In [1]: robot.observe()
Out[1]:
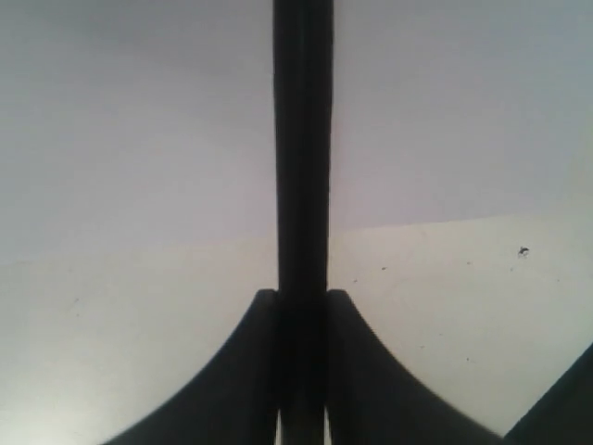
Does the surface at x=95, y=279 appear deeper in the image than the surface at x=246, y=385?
Yes
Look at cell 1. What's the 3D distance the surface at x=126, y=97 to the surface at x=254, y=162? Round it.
The actual distance between the surface at x=126, y=97 and the surface at x=254, y=162 is close to 4 cm.
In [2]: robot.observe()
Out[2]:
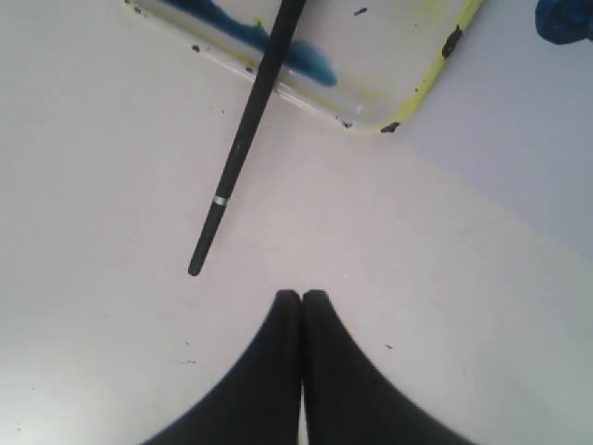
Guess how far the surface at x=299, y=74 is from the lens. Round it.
Judging by eye, the surface at x=299, y=74 is 27 cm from the camera.
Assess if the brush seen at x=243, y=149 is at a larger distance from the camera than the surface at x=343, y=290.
No
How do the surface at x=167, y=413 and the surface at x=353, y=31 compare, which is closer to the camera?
Comparing how far the surface at x=167, y=413 and the surface at x=353, y=31 are from the camera, the nearer is the surface at x=353, y=31.
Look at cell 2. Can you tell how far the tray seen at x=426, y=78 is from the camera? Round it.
Judging by eye, the tray seen at x=426, y=78 is 25 cm from the camera.
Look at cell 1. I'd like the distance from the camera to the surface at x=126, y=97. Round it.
From the lens, the surface at x=126, y=97 is about 13 cm away.
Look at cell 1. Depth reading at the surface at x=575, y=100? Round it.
The surface at x=575, y=100 is at a depth of 15 cm.
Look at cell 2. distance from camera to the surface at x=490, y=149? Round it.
The surface at x=490, y=149 appears at a camera distance of 27 cm.
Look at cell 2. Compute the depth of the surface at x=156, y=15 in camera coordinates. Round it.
Relative to the camera, the surface at x=156, y=15 sits at a depth of 27 cm.
